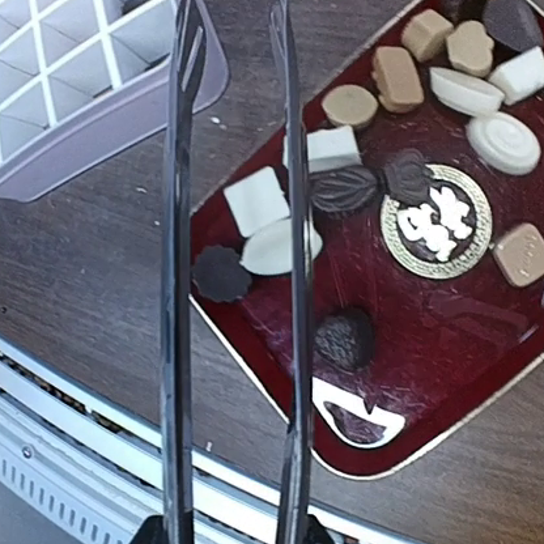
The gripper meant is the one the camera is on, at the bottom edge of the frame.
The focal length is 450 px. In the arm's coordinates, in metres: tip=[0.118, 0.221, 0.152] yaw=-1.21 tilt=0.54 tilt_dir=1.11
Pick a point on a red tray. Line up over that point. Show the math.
Red tray: at (480, 326)
Where the gripper would land: (232, 533)
Error right in the image ≈ 0.075 m
Error up in the image ≈ 0.035 m
Image right, in the arm's axes = (cos(yaw), sin(yaw)) = (cos(-1.21), sin(-1.21)) = (0.353, -0.936)
Image up, in the arm's axes = (-sin(yaw), cos(yaw)) = (0.936, 0.353)
Move = error right × image right + error up × image up = 0.075 × (0.353, -0.936) + 0.035 × (0.936, 0.353) = (0.059, -0.058) m
Target = tip + move = (0.118, 0.221) + (0.059, -0.058) = (0.177, 0.163) m
Length of the move = √(0.059² + (-0.058)²) = 0.083 m
Already lined up (within 0.02 m)? 0.083 ≥ 0.02, so no
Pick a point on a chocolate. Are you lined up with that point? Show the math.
Chocolate: at (348, 106)
Where the gripper would land: (232, 533)
Error right in the image ≈ 0.014 m
Error up in the image ≈ 0.142 m
Image right, in the arm's axes = (cos(yaw), sin(yaw)) = (cos(-1.21), sin(-1.21)) = (0.353, -0.936)
Image up, in the arm's axes = (-sin(yaw), cos(yaw)) = (0.936, 0.353)
Move = error right × image right + error up × image up = 0.014 × (0.353, -0.936) + 0.142 × (0.936, 0.353) = (0.138, 0.037) m
Target = tip + move = (0.118, 0.221) + (0.138, 0.037) = (0.256, 0.258) m
Length of the move = √(0.138² + 0.037²) = 0.143 m
Lined up (within 0.02 m)? 0.143 ≥ 0.02, so no
